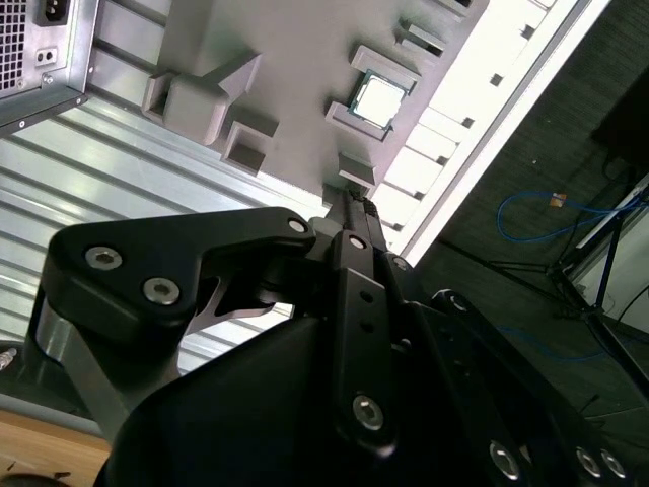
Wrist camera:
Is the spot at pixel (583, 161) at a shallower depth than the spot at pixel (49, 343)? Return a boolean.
false
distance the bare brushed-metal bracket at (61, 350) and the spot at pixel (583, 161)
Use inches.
The real-world distance between the bare brushed-metal bracket at (61, 350) and the spot at pixel (583, 161) is approximately 58.0 in.
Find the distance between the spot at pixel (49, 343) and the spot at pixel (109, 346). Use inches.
The spot at pixel (49, 343) and the spot at pixel (109, 346) sit about 0.6 in from each other.
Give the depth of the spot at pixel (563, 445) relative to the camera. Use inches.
The z-distance from the camera to the spot at pixel (563, 445) is 3.2 in.
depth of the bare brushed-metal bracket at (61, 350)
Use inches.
From the viewpoint of this photo, the bare brushed-metal bracket at (61, 350) is 3.0 in away.
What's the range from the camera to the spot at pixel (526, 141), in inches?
From the lens, the spot at pixel (526, 141) is about 47.8 in away.
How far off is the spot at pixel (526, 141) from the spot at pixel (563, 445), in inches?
A straight line from the spot at pixel (563, 445) to the spot at pixel (526, 141) would be 51.8 in long.
